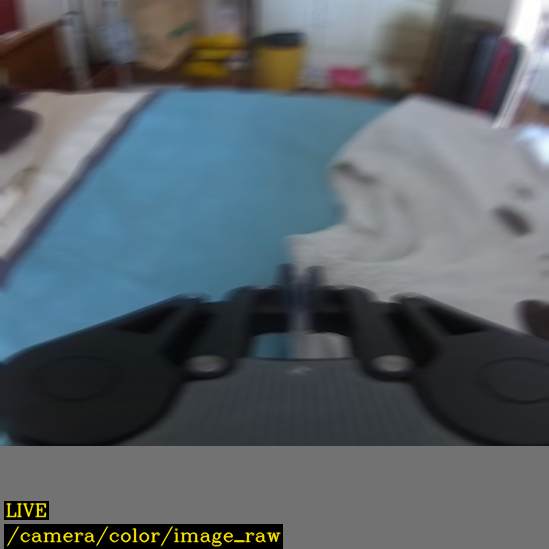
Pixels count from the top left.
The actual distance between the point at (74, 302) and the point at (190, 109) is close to 311 mm.
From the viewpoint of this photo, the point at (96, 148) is 365 mm away.
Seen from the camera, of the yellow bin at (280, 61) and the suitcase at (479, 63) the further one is the yellow bin.
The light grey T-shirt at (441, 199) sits 257 mm from the camera.
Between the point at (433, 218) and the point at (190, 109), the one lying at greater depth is the point at (190, 109).
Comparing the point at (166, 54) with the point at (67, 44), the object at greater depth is the point at (166, 54).
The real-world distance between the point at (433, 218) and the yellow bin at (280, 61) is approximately 1179 mm.
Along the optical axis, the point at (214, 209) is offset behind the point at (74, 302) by 74 mm.
